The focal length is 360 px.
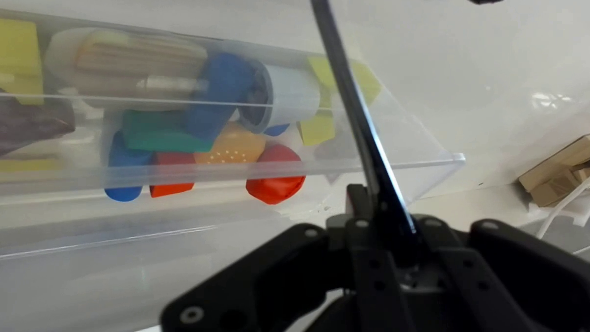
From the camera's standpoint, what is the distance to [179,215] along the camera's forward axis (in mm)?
387

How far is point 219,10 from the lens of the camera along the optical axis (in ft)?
0.692

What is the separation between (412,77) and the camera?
0.338 metres

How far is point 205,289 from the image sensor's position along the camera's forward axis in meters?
0.095

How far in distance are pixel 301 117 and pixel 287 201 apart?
0.184m

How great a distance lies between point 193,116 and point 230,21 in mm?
74

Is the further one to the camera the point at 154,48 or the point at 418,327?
the point at 154,48

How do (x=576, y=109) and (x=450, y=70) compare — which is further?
(x=576, y=109)

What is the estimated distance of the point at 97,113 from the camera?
0.781 feet

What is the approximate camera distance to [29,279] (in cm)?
30.2

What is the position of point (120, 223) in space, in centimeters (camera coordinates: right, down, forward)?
(-17.3, 5.7, 35.9)

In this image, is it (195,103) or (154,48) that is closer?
(154,48)

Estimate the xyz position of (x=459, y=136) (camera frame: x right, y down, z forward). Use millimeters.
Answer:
(236, -42, 514)

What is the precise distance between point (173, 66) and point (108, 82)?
0.126 ft

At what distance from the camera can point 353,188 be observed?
0.163 metres

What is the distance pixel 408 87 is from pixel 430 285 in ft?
0.926

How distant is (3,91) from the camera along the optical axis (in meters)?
0.174
